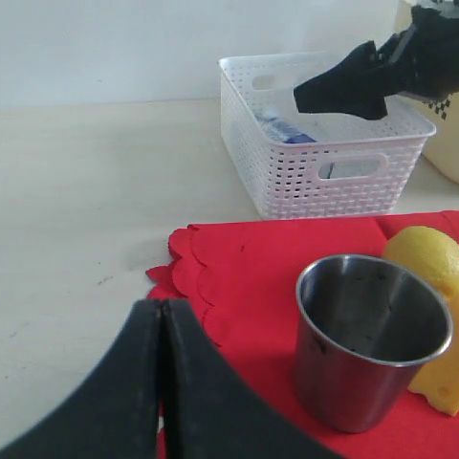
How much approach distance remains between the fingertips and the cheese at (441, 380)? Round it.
0.13 m
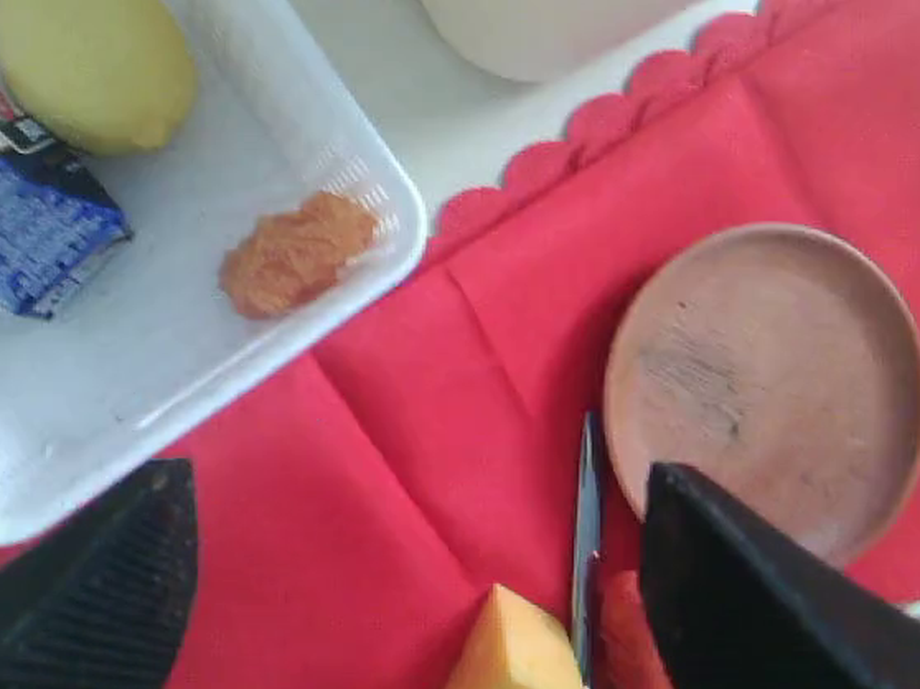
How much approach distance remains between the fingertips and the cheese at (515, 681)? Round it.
0.11 m
